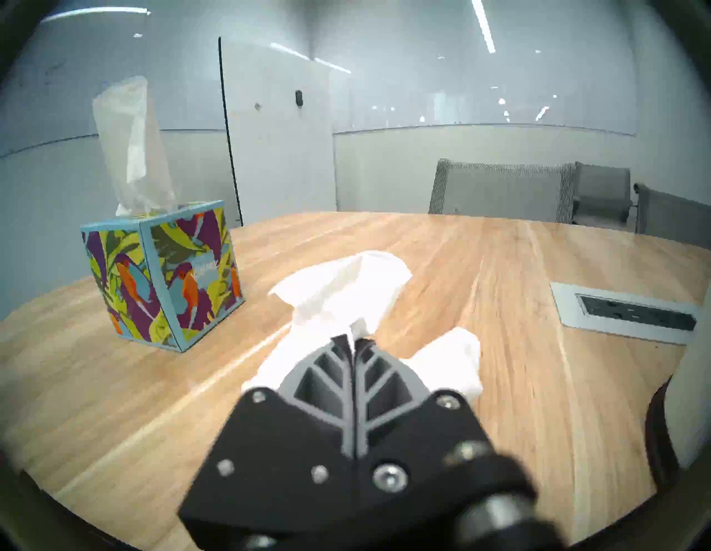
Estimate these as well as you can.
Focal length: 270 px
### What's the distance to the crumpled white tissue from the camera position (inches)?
5.9 inches.

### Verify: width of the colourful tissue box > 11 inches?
No.

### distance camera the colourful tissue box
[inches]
8.8 inches.

